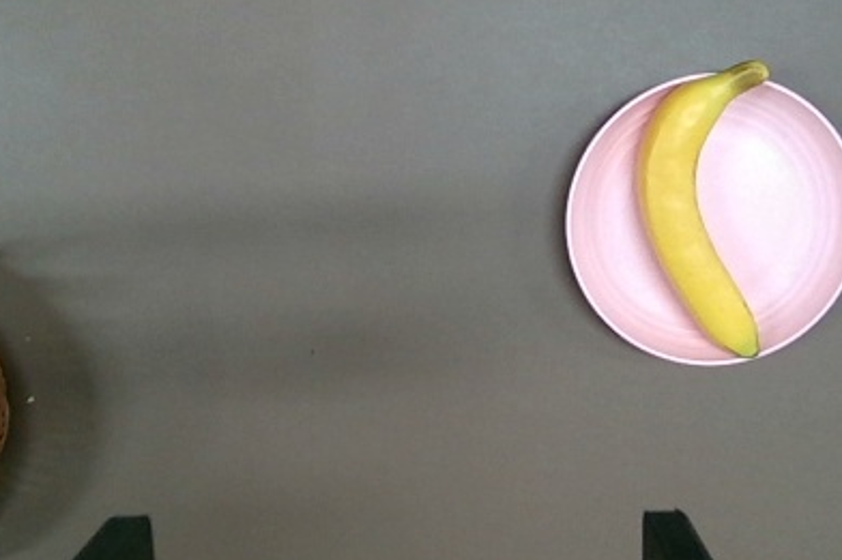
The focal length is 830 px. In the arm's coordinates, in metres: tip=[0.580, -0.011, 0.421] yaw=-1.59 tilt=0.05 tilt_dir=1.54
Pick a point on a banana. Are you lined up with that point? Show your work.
Banana: at (686, 119)
Spot straight below the gripper: (466, 239)
Offset right in the picture: about 0.140 m
Offset up in the picture: about 0.083 m
Picture right, in the arm's axes = (cos(yaw), sin(yaw)) = (cos(-1.59), sin(-1.59)) = (-0.019, -1.000)
Picture up, in the arm's axes = (-sin(yaw), cos(yaw)) = (1.000, -0.019)
Move = offset right * picture right + offset up * picture up = 0.140 * (-0.019, -1.000) + 0.083 * (1.000, -0.019) = (0.080, -0.142) m
Goal = tip + move = (0.580, -0.011) + (0.080, -0.142) = (0.660, -0.153) m
Distance to move = sqrt(0.080^2 + (-0.142)^2) = 0.163 m
Lined up (within 0.02 m)? 0.163 >= 0.02, so no
